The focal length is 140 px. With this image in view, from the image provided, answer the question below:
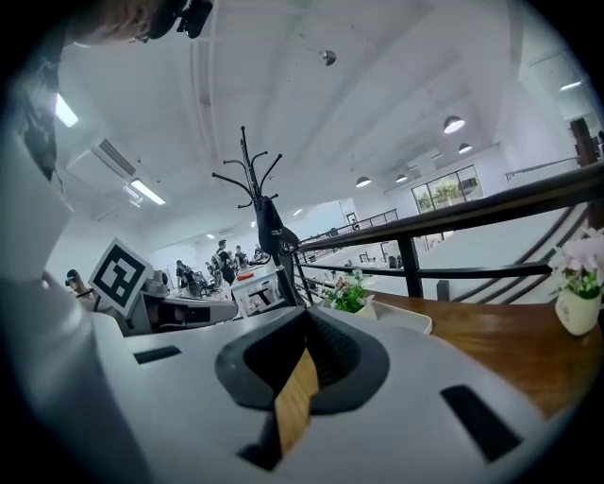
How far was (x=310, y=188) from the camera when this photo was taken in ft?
15.132

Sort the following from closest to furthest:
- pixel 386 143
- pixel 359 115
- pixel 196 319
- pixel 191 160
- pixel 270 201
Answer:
pixel 196 319, pixel 270 201, pixel 191 160, pixel 359 115, pixel 386 143

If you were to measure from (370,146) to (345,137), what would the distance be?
111.2 centimetres

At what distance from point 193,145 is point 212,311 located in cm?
345.0

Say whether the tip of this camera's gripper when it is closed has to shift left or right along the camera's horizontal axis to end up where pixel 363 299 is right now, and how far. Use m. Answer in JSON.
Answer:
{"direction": "right", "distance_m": 0.182}

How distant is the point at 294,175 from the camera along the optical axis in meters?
4.332

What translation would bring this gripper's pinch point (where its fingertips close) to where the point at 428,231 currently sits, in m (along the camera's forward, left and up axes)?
(0.301, -0.435, 0.079)

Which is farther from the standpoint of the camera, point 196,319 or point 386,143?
point 386,143

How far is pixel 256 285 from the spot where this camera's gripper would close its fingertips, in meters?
2.031

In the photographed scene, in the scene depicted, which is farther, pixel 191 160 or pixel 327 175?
pixel 327 175

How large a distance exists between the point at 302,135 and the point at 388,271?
3780 millimetres

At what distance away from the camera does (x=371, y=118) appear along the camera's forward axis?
2822 mm

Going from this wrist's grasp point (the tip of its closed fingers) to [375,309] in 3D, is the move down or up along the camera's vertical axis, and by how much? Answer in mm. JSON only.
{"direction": "down", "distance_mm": 199}

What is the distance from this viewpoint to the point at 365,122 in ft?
9.705

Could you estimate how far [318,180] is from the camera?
181.96 inches

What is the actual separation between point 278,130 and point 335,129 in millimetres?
1499

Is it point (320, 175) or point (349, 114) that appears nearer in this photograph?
point (349, 114)

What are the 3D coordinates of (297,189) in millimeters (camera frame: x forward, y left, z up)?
(4486, 272, 1598)

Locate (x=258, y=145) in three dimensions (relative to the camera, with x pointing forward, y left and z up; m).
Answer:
(3.007, 1.166, 2.272)

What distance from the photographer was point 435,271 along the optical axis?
17.08 inches

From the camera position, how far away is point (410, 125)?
112.63 inches

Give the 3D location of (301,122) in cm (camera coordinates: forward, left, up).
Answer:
(272.0, 10.5, 264.6)

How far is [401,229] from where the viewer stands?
1.626 feet

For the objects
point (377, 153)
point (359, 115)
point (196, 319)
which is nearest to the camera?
point (196, 319)

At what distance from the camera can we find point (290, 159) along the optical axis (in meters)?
3.994

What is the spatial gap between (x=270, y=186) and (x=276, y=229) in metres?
3.963

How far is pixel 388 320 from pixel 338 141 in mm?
4551
